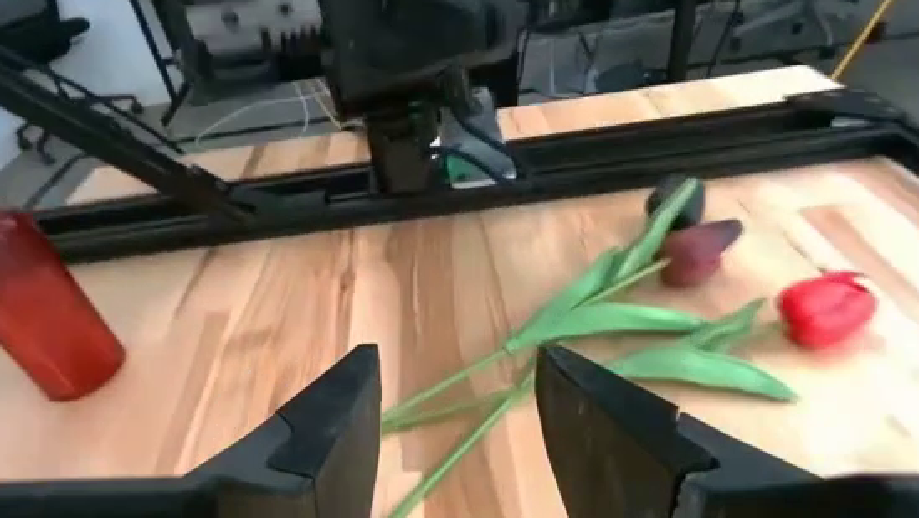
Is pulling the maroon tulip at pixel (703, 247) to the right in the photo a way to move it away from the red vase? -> yes
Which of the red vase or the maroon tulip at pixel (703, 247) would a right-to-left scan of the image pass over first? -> the maroon tulip
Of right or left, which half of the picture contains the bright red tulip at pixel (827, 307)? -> right
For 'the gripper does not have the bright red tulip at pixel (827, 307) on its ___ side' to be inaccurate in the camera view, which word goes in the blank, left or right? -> right
